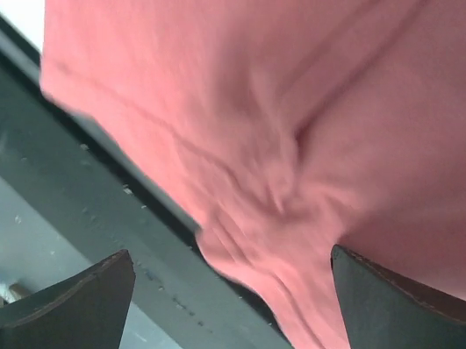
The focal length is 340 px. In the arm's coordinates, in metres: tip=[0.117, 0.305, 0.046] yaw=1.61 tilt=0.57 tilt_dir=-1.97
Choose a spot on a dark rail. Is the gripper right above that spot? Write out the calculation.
Dark rail: at (68, 158)
Where the gripper would land: (257, 223)
Offset right in the image: about -0.147 m
Offset up in the image: about -0.004 m
Image right, in the arm's axes = (cos(yaw), sin(yaw)) = (cos(1.61), sin(1.61)) = (-0.039, 0.999)
Image up, in the arm's axes = (-sin(yaw), cos(yaw)) = (-0.999, -0.039)
Move = offset right * image right + offset up * image up = -0.147 * (-0.039, 0.999) + (-0.004) * (-0.999, -0.039) = (0.010, -0.147) m
New position = tip + move = (0.117, 0.305) + (0.010, -0.147) = (0.127, 0.158) m
Distance to move = sqrt(0.010^2 + (-0.147)^2) = 0.147 m
Lined up (within 0.02 m)? 0.147 >= 0.02, so no
